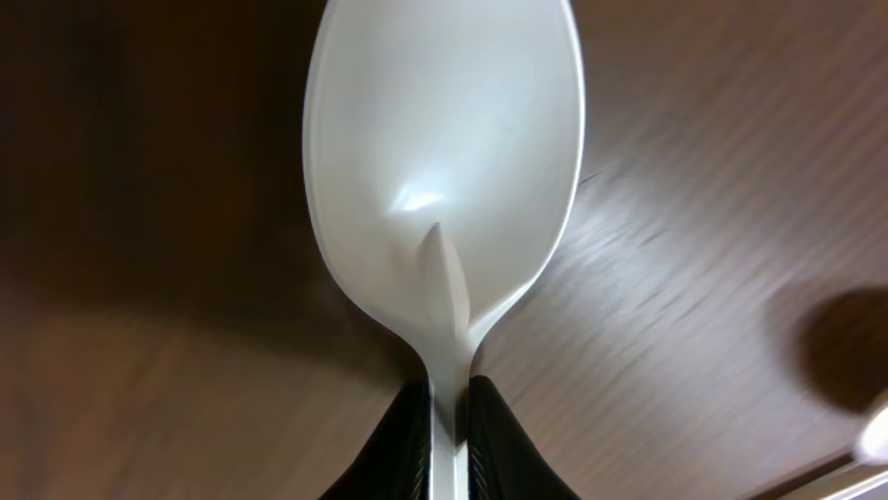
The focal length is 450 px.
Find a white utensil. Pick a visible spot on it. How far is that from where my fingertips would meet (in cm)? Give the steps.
Where the fingertips would meet: pixel (438, 413), depth ≈ 9.5 cm
White utensil: pixel (441, 136), depth ≈ 6.8 cm
Ahead = object depth - fingertip depth = 6.8 - 9.5 = -2.7 cm
Right of the fingertips ≈ 0.1 cm
Down from the fingertips ≈ -5.2 cm
Straight-line distance = √(ahead² + right² + down²) = √((-2.7)² + 0.1² + (-5.2)²) = 5.9 cm
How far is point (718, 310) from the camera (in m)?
0.100
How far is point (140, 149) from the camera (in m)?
0.070
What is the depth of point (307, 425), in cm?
10.7
